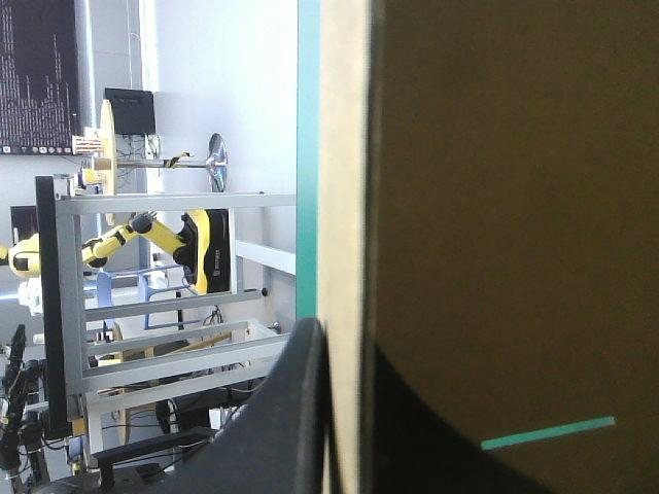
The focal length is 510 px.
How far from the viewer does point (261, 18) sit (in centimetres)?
280.7

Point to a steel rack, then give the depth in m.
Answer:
(65, 310), 1.499 m

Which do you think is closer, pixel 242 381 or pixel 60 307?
pixel 60 307

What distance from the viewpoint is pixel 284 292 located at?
2616mm

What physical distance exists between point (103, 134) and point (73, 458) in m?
2.559

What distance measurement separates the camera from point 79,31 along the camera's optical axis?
4489 millimetres

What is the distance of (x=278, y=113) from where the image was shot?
104.41 inches

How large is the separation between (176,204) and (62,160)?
128.53 inches

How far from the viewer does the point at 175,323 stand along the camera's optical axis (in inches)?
127.57

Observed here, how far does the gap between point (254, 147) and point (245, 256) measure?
25.06 inches

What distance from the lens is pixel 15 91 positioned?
4.276 m

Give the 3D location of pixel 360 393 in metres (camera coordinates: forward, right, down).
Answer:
(0.083, 0.006, 0.028)

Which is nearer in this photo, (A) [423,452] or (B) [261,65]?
(A) [423,452]

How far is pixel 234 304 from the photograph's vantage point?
10.440 feet

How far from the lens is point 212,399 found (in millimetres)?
1930

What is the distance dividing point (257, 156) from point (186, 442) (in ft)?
5.688

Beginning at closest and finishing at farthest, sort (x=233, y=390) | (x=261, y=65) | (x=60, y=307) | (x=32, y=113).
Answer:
(x=60, y=307) → (x=233, y=390) → (x=261, y=65) → (x=32, y=113)

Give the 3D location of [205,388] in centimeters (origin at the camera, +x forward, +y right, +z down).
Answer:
(188.7, -44.3, 61.7)
